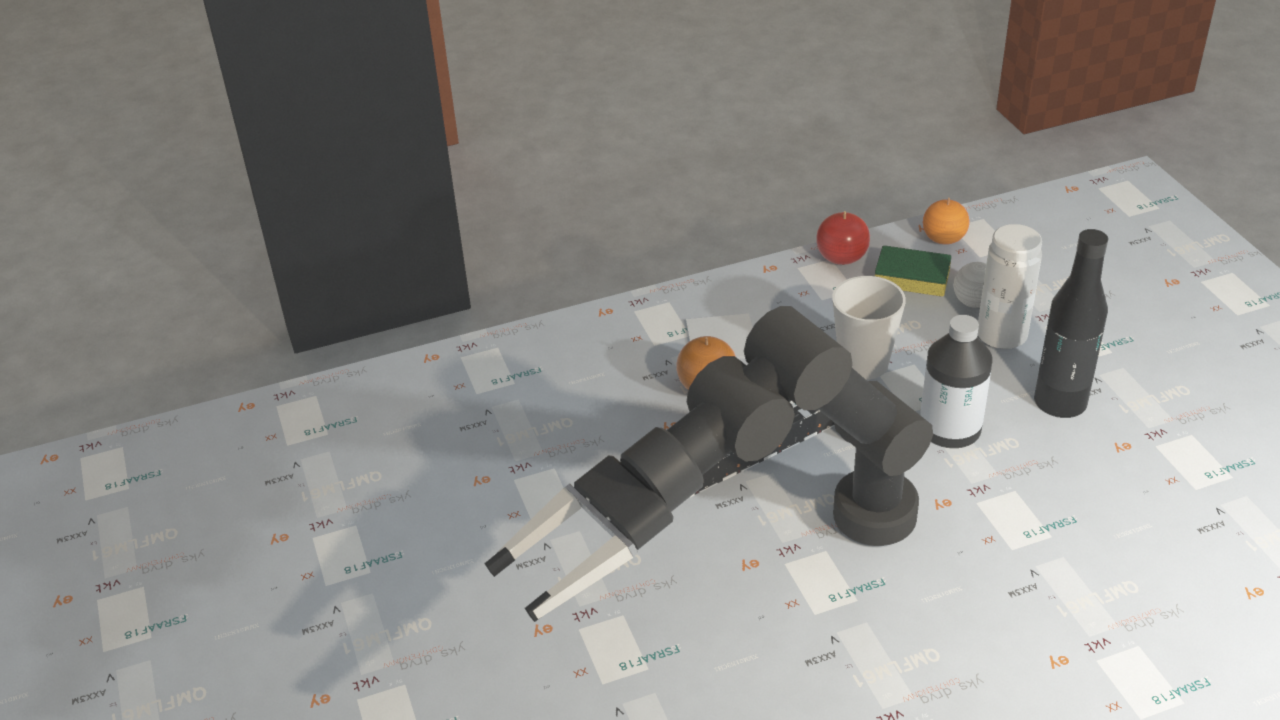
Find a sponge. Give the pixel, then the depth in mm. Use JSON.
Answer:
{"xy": [914, 269], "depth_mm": 1842}

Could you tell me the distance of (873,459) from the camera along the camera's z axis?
1.456 meters

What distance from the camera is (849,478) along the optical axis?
156.0 cm

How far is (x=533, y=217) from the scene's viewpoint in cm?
332.2

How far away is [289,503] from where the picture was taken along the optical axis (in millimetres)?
1613

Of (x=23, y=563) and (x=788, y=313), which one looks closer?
(x=788, y=313)

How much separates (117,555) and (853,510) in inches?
30.68

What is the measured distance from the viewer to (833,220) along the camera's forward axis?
1.867 metres

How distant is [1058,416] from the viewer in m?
1.667

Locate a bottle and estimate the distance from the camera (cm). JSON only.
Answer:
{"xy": [957, 384], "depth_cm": 157.6}

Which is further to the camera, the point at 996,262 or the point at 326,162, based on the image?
the point at 326,162

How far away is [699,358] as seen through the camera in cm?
167.7

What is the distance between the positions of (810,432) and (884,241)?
1.274 feet

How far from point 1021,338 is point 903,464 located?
36.4 cm

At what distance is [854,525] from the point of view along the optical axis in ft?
4.991

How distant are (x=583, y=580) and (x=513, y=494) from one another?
1.240 ft

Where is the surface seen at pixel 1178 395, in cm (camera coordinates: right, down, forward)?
(61.7, 4.1, 168.8)

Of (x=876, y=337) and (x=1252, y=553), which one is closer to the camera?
(x=1252, y=553)

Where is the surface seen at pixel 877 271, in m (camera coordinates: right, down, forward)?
(0.297, -0.111, 1.843)
